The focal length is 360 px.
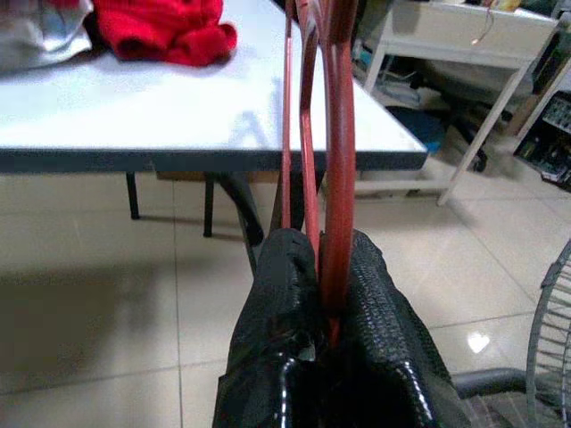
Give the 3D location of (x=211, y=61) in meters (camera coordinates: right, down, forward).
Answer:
(-0.062, -0.131, 0.311)

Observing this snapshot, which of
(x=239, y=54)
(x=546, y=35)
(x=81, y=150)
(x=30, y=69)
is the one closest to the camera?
(x=81, y=150)

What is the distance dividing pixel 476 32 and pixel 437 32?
0.12 metres

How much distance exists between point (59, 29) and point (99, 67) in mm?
33

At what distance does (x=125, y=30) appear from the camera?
270 millimetres

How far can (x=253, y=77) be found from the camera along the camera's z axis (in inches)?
11.98

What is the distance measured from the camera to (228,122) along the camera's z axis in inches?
9.53

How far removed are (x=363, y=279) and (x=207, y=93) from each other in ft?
0.78

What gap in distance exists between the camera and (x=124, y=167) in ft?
0.69

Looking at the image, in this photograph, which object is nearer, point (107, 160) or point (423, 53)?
point (107, 160)

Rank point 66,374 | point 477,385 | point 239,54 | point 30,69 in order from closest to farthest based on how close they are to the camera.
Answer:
point 30,69 < point 239,54 < point 477,385 < point 66,374

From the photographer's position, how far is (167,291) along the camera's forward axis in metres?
0.97

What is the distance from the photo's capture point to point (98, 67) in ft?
0.90

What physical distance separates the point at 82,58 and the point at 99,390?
0.77 m

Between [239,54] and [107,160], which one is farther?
[239,54]

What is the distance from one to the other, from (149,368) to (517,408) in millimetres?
725

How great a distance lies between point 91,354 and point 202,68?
2.612 feet

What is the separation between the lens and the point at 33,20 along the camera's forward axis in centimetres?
24.7

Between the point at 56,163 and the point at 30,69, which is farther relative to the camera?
the point at 30,69

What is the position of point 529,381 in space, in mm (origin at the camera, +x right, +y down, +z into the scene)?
(220, 150, 318)

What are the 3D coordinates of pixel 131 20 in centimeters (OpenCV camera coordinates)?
(-11.7, -14.9, 27.7)

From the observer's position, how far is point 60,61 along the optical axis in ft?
0.88

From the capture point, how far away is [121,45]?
0.914 ft
